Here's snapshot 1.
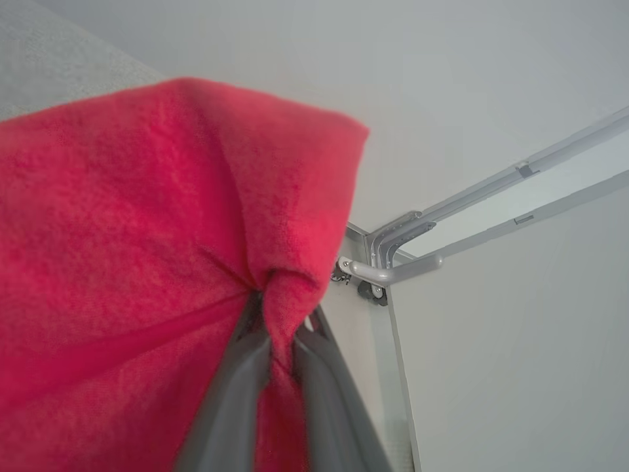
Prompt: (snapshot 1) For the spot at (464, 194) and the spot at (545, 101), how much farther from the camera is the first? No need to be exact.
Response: 186 millimeters

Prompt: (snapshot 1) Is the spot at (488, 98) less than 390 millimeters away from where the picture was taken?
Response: no

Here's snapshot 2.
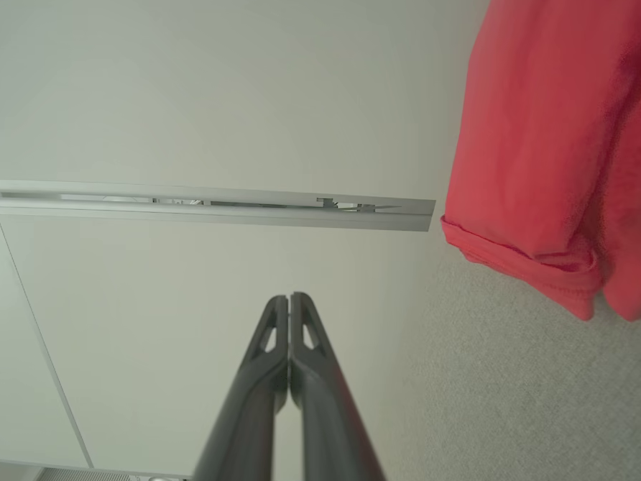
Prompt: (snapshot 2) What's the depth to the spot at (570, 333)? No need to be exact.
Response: 214 millimeters

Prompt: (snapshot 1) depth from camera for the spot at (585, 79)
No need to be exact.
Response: 606 millimeters

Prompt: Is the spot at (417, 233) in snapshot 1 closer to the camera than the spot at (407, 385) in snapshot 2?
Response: no

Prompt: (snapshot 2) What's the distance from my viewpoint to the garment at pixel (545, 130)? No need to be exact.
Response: 179 millimeters

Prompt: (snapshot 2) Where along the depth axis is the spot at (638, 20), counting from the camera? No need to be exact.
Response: 139 millimeters

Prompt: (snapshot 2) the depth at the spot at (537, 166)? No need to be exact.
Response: 180 millimeters

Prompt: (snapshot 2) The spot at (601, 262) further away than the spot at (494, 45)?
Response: no

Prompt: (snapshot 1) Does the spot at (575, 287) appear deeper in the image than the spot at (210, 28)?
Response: yes

